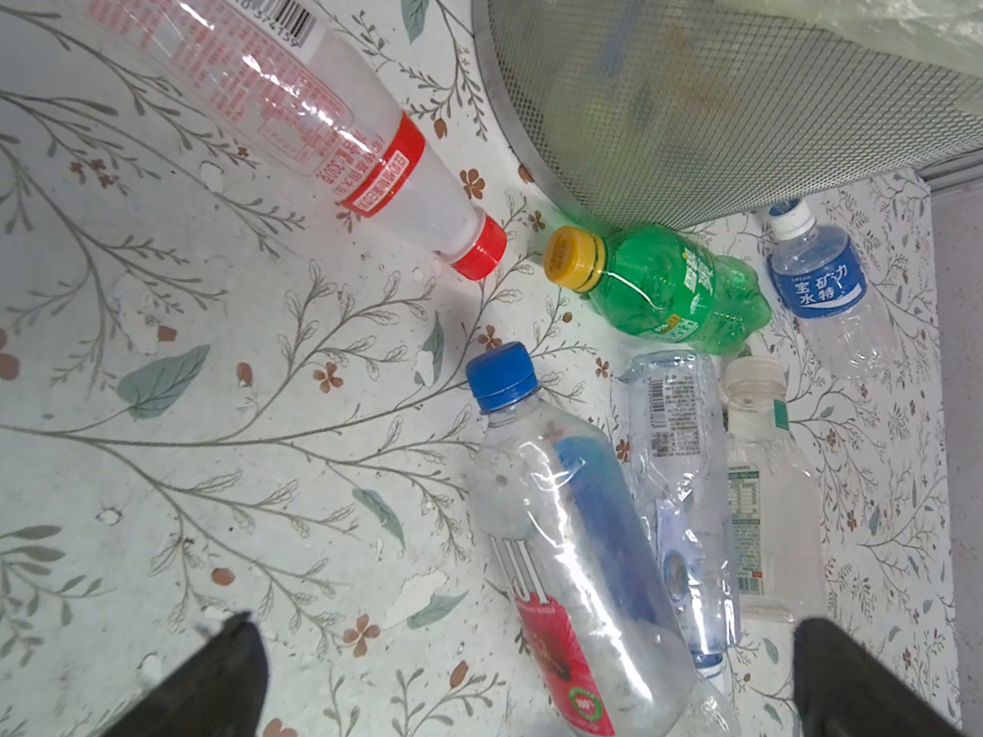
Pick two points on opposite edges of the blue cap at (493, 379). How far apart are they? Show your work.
Physical size ~ 2.9 cm
Edges: (471, 389), (532, 364)
Size in the image = sqrt((532 - 471)**2 + (389 - 364)**2) = 66 px
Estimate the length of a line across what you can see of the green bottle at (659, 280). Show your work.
Physical size ~ 5.8 cm
Edges: (635, 334), (680, 236)
Size in the image = sqrt((680 - 635)**2 + (334 - 236)**2) = 108 px
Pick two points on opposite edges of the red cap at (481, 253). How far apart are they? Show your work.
Physical size ~ 2.8 cm
Edges: (466, 276), (500, 226)
Size in the image = sqrt((500 - 466)**2 + (276 - 226)**2) = 60 px
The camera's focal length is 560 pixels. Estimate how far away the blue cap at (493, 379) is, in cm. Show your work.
Distance from the camera = focal length * physical size / size in the image = 560 * 2.9 / 66 = 24.6 cm
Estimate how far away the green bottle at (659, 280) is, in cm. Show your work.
Distance from the camera = focal length * physical size / size in the image = 560 * 5.8 / 108 = 30.1 cm
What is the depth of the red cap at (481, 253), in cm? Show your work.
Distance from the camera = focal length * physical size / size in the image = 560 * 2.8 / 60 = 26.1 cm
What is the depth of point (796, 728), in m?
0.413
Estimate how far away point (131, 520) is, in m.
0.194
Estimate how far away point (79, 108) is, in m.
0.199
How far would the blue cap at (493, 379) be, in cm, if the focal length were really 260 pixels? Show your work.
Distance from the camera = focal length * physical size / size in the image = 260 * 2.9 / 66 = 11.4 cm
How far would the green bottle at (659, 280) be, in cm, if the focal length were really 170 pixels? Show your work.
Distance from the camera = focal length * physical size / size in the image = 170 * 5.8 / 108 = 9.1 cm
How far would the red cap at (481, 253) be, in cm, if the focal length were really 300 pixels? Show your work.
Distance from the camera = focal length * physical size / size in the image = 300 * 2.8 / 60 = 14.0 cm
